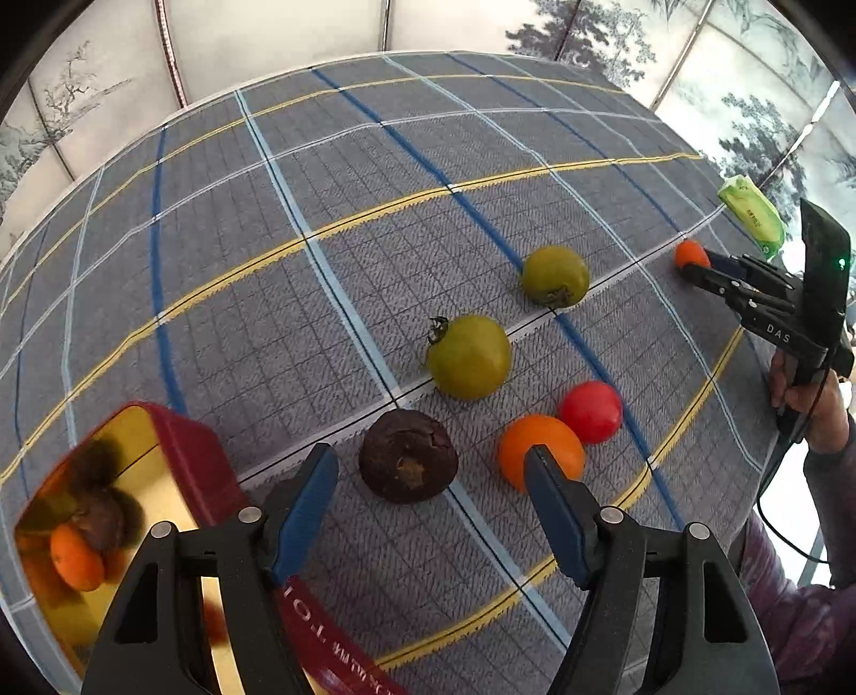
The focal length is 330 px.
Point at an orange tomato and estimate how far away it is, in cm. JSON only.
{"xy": [530, 430], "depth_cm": 12.6}
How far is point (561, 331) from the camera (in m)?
0.175
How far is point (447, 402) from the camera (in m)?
0.152
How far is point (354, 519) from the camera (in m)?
0.129
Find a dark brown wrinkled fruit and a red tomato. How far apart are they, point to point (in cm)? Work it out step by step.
Dark brown wrinkled fruit: pixel (408, 457), depth ≈ 11.7 cm
Red tomato: pixel (589, 409), depth ≈ 13.6 cm
Offset across the image ≈ 8.1 cm
Depth offset = 13.6 - 11.7 = 1.9 cm
Distance = sqrt(offset across the image^2 + depth offset^2) = sqrt(8.1^2 + 1.9^2) = 8.3 cm
